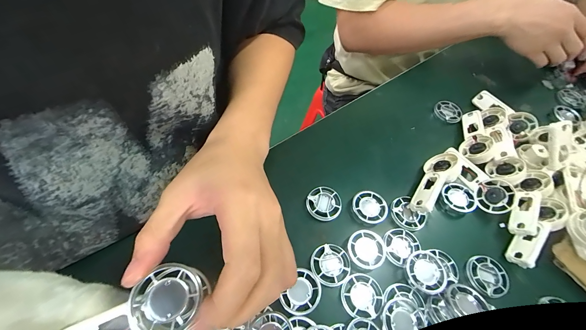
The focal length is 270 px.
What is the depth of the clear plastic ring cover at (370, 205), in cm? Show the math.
Opposite edges: (351, 207), (388, 207)
Physical span ≈ 4.1 cm
Span in pixels = 388 - 351 = 37 px
Depth = focal length * physical span / span in pixels = 270 * 4.1 / 37 = 29.9 cm
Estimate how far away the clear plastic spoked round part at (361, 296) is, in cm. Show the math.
Opposite edges: (361, 273), (361, 317)
Physical span ≈ 4.2 cm
Span in pixels = 317 - 273 = 44 px
Depth = focal length * physical span / span in pixels = 270 * 4.2 / 44 = 25.8 cm
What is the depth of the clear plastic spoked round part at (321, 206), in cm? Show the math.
Opposite edges: (305, 203), (341, 203)
Physical span ≈ 4.1 cm
Span in pixels = 341 - 305 = 36 px
Depth = focal length * physical span / span in pixels = 270 * 4.1 / 36 = 30.8 cm
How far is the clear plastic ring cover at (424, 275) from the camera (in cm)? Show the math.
Opposite edges: (426, 250), (426, 293)
Physical span ≈ 4.3 cm
Span in pixels = 293 - 250 = 43 px
Depth = focal length * physical span / span in pixels = 270 * 4.3 / 43 = 27.0 cm
